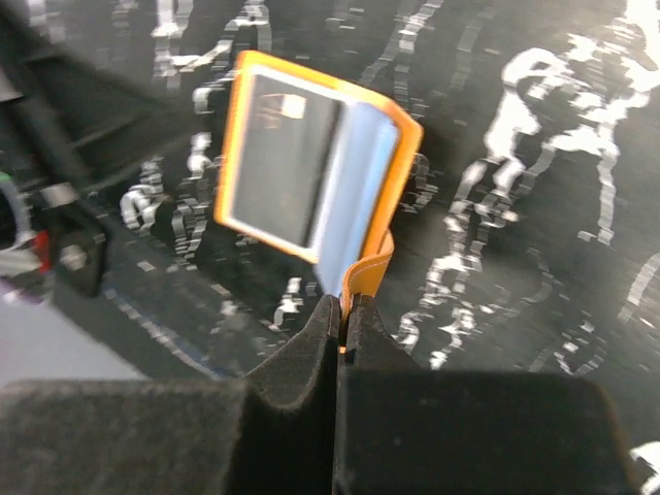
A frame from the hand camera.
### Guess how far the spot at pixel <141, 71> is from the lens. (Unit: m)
around 0.296 m

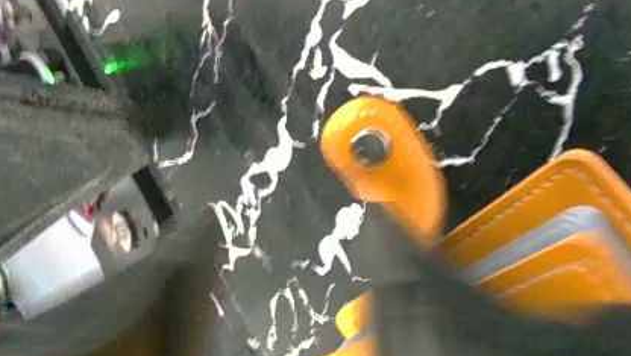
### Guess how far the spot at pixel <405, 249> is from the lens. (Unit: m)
around 0.109 m

